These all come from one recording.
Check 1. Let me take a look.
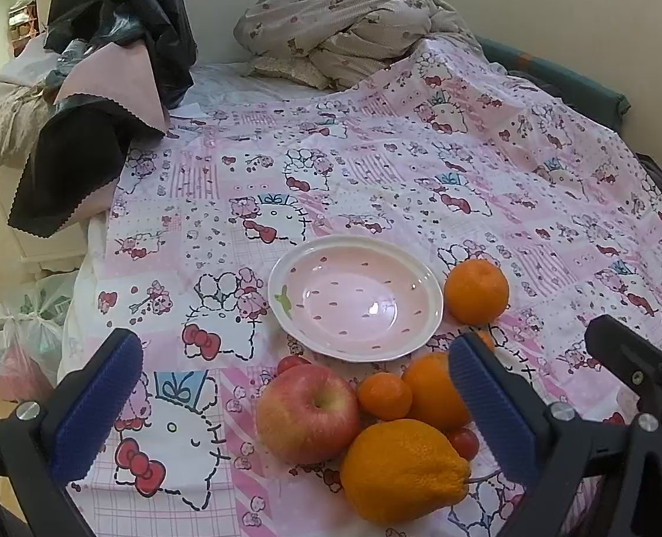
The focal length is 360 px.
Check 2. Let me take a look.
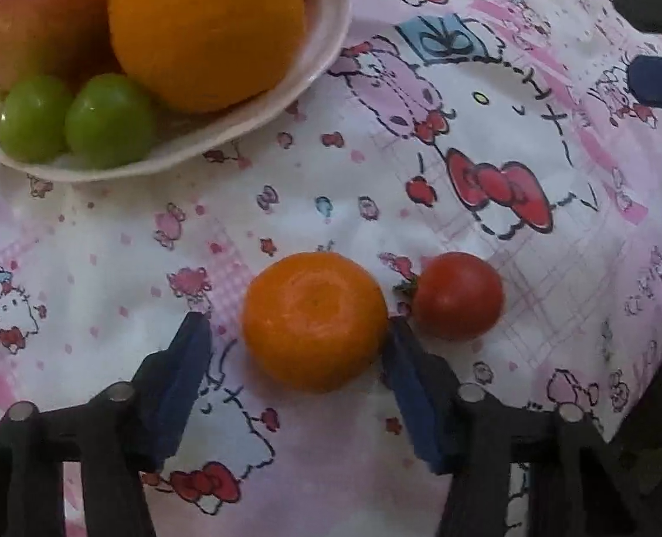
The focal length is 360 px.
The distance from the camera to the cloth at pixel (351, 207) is 141 mm.
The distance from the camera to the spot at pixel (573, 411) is 68 mm.
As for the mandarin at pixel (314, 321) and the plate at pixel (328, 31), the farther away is the plate.
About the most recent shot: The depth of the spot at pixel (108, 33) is 95 mm.
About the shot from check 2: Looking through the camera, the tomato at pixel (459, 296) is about 115 mm away.
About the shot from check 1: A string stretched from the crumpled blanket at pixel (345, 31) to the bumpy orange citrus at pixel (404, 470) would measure 1173 mm.
